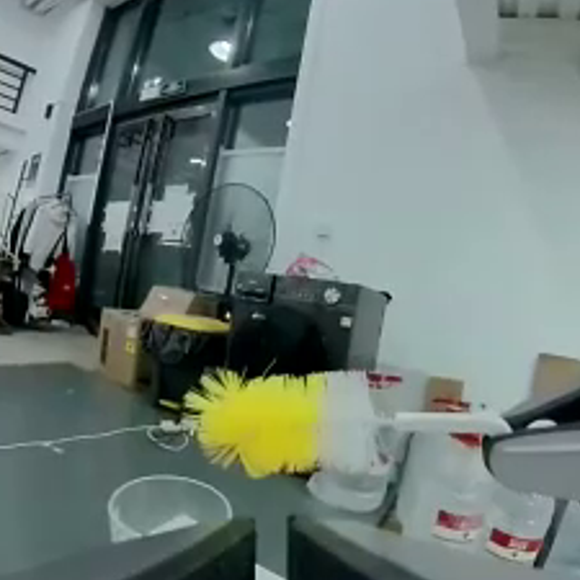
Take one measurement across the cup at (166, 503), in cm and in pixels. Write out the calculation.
Physical size ≈ 8.2 cm
Edges: (108, 512), (226, 495)
Size in the image = √((226 − 108)² + (512 − 495)²) = 119 px
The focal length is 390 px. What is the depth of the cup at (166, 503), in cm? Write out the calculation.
Distance from the camera = focal length × physical size ÷ size in the image = 390 × 8.2 ÷ 119 = 26.9 cm
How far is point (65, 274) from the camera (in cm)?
384.4
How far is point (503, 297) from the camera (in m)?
1.88
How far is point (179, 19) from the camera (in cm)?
364.3
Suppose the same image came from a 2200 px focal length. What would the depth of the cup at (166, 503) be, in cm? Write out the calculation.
Distance from the camera = focal length × physical size ÷ size in the image = 2200 × 8.2 ÷ 119 = 151.6 cm
